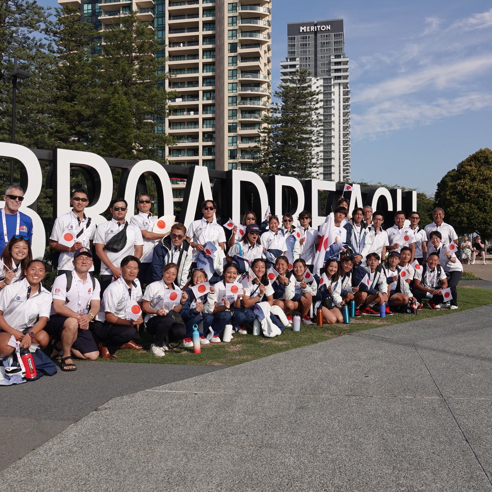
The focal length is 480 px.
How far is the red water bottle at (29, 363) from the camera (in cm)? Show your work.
Edge pixels: (24, 348), (31, 380)
Real size ≈ 33.0 cm
Size in the image = √((31 − 24)² + (380 − 348)²) = 33 px
Depth = focal length × real size / size in the image = 480 × 33.0 / 33 = 480.0 cm
